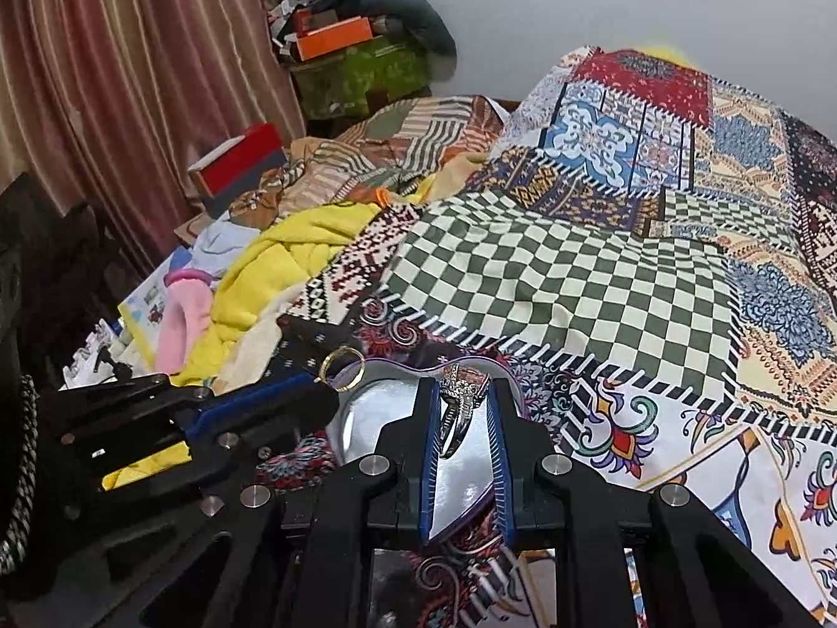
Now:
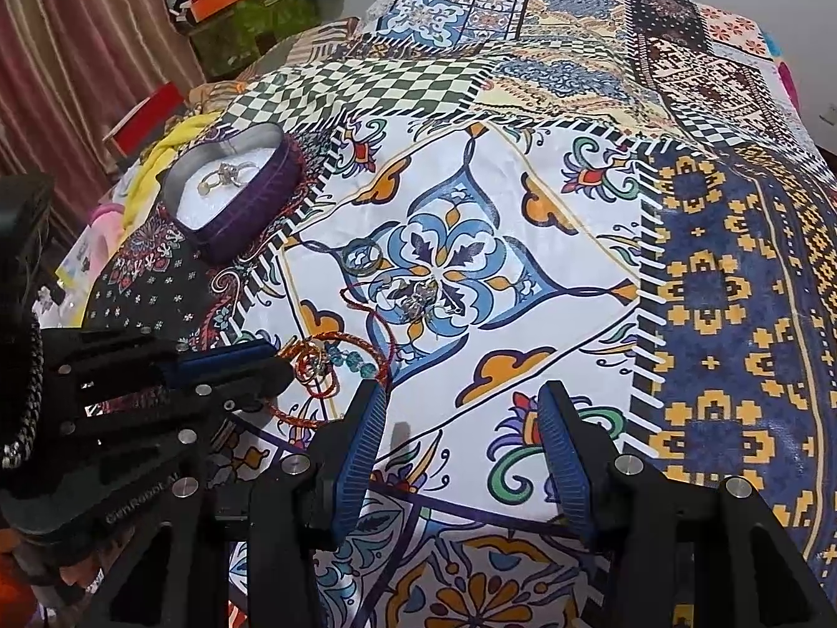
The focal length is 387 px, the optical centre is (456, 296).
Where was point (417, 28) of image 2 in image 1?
[588, 156]
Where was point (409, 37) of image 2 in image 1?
[581, 167]
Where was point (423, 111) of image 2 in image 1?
[692, 394]
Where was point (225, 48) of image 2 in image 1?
[329, 93]
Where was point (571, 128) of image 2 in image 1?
[820, 440]
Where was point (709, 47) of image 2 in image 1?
out of view
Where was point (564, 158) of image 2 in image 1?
[808, 479]
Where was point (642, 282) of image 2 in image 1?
[829, 604]
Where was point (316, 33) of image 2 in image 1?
[435, 105]
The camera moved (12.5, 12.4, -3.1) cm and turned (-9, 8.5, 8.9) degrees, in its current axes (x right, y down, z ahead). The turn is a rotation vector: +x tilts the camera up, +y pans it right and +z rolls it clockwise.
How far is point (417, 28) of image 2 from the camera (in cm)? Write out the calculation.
In image 1: (588, 156)
Lens distortion: too large to triangulate
Depth ≈ 46.1 cm
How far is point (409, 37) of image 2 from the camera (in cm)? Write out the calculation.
In image 1: (581, 167)
Lens distortion: too large to triangulate
Depth ≈ 45.6 cm
